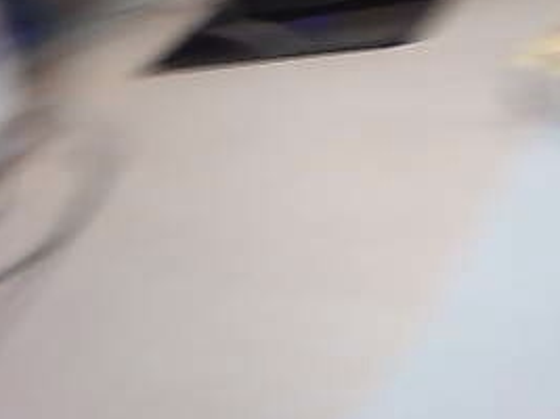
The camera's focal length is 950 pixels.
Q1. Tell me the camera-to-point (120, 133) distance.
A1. approx. 67.1 cm

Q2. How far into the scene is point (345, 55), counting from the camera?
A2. approx. 60.4 cm

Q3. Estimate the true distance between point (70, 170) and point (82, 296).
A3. approx. 17.1 cm

